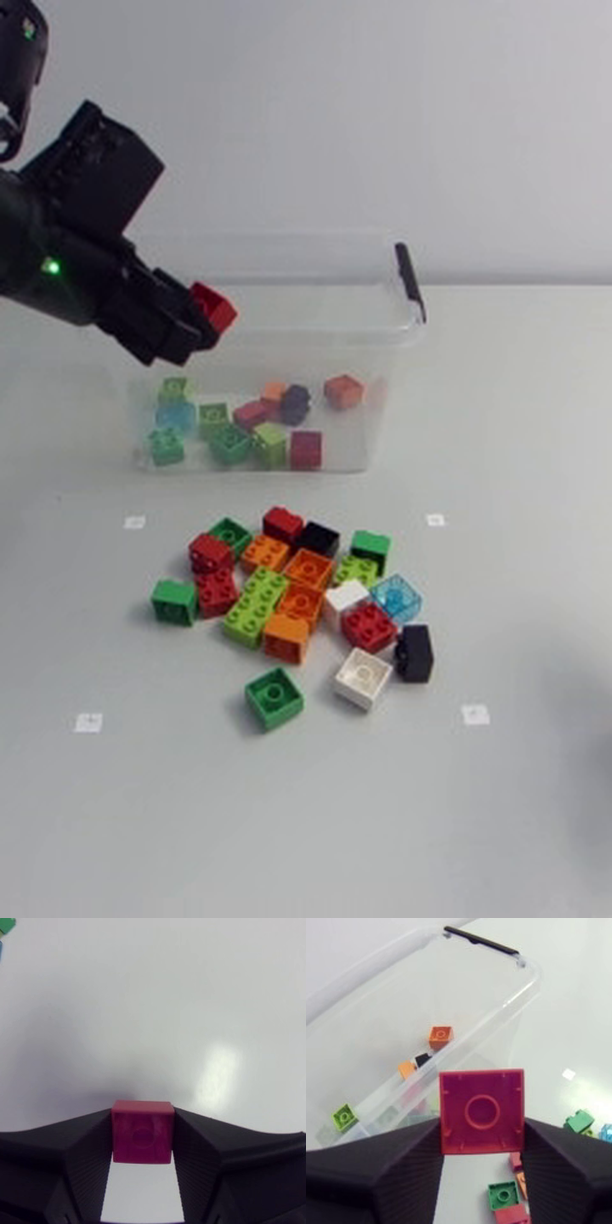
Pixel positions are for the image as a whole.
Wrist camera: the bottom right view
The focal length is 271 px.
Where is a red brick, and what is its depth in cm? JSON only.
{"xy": [483, 1111], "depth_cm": 10.0}
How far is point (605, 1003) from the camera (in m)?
0.47
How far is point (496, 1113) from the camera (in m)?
0.10
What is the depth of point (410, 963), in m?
0.33
